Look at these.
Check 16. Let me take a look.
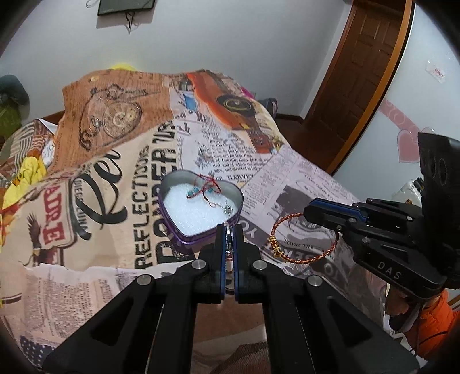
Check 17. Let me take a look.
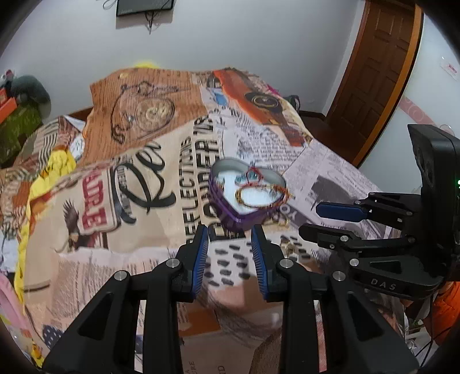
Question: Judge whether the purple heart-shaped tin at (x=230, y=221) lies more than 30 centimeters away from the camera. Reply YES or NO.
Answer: NO

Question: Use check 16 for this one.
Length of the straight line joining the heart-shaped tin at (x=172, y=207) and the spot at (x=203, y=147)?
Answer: distance from the heart-shaped tin at (x=172, y=207) to the spot at (x=203, y=147) is roughly 15.5 centimeters

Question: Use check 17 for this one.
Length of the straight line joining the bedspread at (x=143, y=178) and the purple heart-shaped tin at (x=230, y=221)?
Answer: As the crow flies, the bedspread at (x=143, y=178) to the purple heart-shaped tin at (x=230, y=221) is 15.6 centimeters.

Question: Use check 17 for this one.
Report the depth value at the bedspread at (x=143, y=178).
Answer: The depth at the bedspread at (x=143, y=178) is 25.2 centimeters.

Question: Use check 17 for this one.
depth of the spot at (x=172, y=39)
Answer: Along the camera's viewing axis, the spot at (x=172, y=39) is 90.8 centimeters out.

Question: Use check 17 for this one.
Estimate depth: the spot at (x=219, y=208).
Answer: Relative to the camera, the spot at (x=219, y=208) sits at a depth of 20.4 centimeters.

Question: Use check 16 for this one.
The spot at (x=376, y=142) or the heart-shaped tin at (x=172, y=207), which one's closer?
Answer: In the comparison between the heart-shaped tin at (x=172, y=207) and the spot at (x=376, y=142), the closer to the camera is the heart-shaped tin at (x=172, y=207).

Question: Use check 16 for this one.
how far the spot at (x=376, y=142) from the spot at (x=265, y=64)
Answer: The distance separating the spot at (x=376, y=142) and the spot at (x=265, y=64) is roughly 119.3 centimeters.

